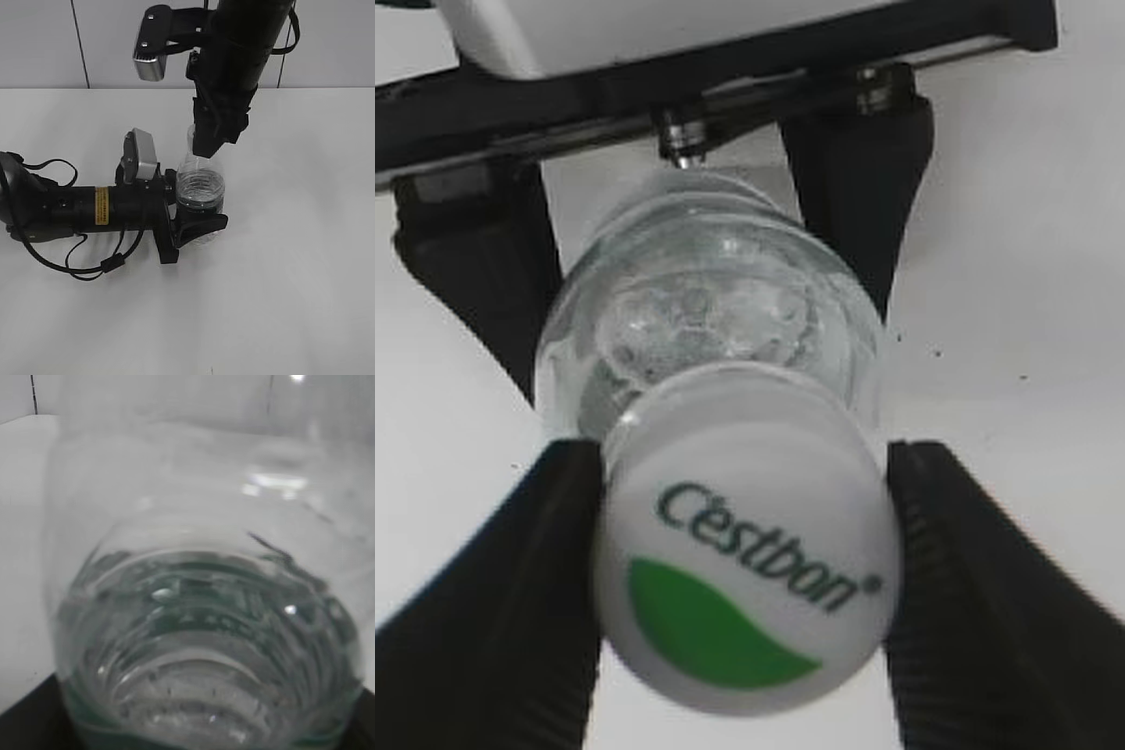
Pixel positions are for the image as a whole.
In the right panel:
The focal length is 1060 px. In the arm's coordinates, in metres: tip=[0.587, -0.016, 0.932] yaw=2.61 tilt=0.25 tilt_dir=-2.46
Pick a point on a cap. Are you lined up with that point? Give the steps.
Cap: at (745, 563)
Where the gripper would land: (748, 524)
Gap right in the image ≈ -0.002 m
Gap up in the image ≈ 0.003 m
Image right, in the arm's axes = (cos(yaw), sin(yaw)) = (cos(2.61), sin(2.61)) = (-0.862, 0.507)
Image up, in the arm's axes = (-sin(yaw), cos(yaw)) = (-0.507, -0.862)
Move = gap right × image right + gap up × image up = -0.002 × (-0.862, 0.507) + 0.003 × (-0.507, -0.862) = (0.000, -0.004) m
Goal = tip + move = (0.587, -0.016) + (0.000, -0.004) = (0.587, -0.020) m
Length of the move = √(0.000² + (-0.004)²) = 0.004 m
Lined up (within 0.02 m)? 0.004 < 0.02, so yes
